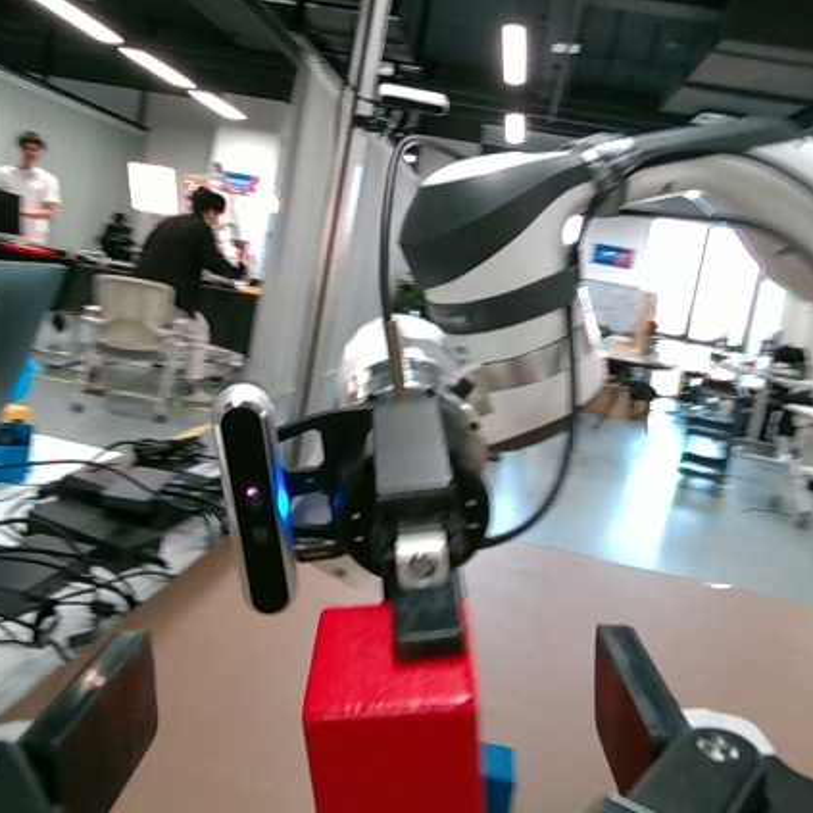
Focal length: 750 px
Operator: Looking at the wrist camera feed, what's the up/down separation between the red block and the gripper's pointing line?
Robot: 2.9 in down
